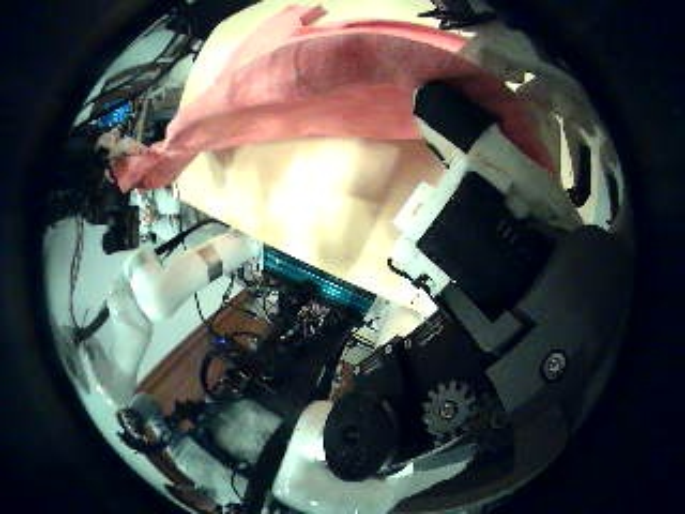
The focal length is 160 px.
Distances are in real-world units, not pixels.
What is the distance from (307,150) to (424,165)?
0.601 ft

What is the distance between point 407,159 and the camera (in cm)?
19.5

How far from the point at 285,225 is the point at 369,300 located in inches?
9.92

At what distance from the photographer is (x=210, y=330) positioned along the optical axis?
0.782 feet

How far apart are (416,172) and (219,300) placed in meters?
1.944

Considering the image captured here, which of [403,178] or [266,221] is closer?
[403,178]

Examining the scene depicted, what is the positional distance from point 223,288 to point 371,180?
1987 millimetres

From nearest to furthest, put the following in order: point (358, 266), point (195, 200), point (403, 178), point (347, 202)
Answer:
point (403, 178)
point (347, 202)
point (358, 266)
point (195, 200)

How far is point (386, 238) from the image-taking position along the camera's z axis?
25.5 cm

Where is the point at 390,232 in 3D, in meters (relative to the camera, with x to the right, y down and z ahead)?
(0.084, -0.032, 0.248)

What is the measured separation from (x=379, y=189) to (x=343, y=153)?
79 mm

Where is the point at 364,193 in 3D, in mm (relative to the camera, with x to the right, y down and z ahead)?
(42, -90, 237)

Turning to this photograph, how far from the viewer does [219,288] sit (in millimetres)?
1561

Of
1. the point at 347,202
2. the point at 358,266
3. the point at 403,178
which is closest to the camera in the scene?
the point at 403,178

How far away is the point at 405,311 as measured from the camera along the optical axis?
299 mm

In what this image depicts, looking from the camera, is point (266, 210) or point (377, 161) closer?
point (377, 161)

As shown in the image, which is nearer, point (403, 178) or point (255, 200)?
point (403, 178)

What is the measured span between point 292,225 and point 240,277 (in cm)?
31.5

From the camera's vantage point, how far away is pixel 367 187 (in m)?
0.231

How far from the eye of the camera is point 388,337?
25.9 cm

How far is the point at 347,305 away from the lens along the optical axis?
406mm

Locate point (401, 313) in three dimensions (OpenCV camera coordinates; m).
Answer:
(0.127, 0.121, 0.297)

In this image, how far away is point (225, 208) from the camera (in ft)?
1.170
